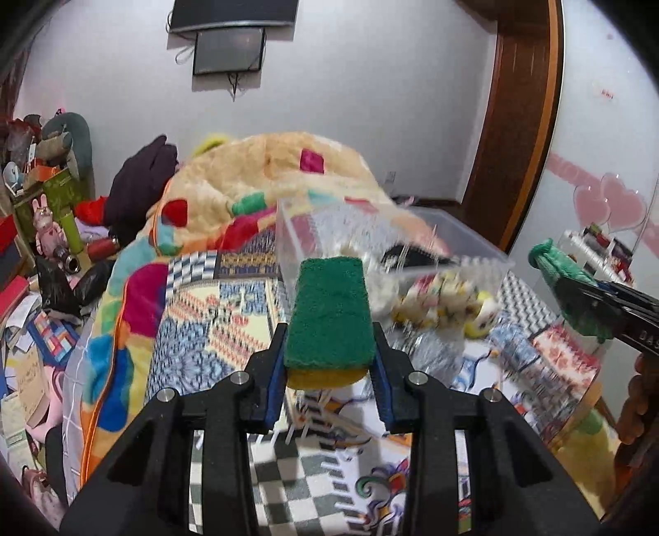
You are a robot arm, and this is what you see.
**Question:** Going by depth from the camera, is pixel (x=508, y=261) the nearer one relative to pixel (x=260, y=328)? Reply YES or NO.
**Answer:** NO

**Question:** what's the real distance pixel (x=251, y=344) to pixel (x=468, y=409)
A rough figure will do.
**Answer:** Around 178 millimeters

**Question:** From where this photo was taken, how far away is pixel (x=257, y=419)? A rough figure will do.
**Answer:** Around 60 millimeters

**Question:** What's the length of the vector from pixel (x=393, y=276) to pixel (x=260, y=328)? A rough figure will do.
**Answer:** Around 125 millimeters

